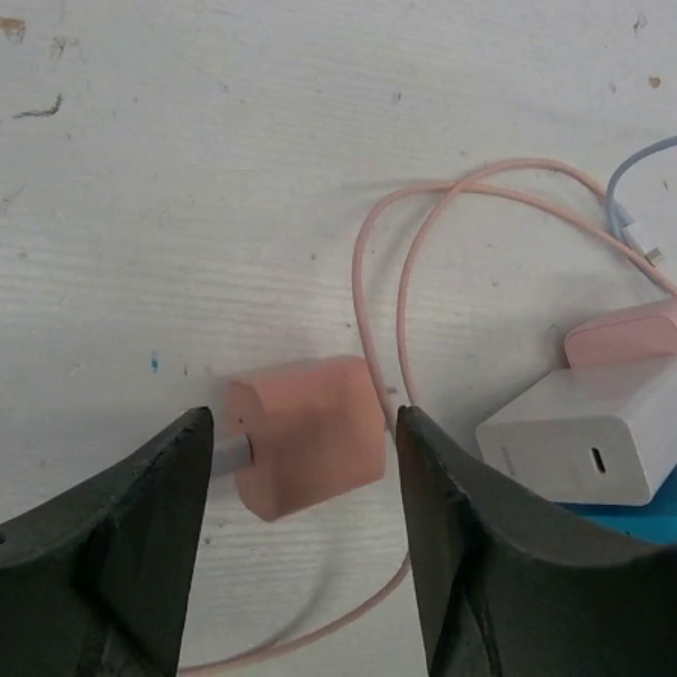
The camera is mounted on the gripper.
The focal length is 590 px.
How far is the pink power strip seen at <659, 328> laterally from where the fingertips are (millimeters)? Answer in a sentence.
The TCP must translate sideways to align with the pink power strip seen at <659, 328>, by 121mm to the right.
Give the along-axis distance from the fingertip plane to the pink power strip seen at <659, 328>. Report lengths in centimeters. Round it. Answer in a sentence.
Along the gripper's pointing direction, the pink power strip seen at <659, 328> lies ahead of the fingertips by 5cm.
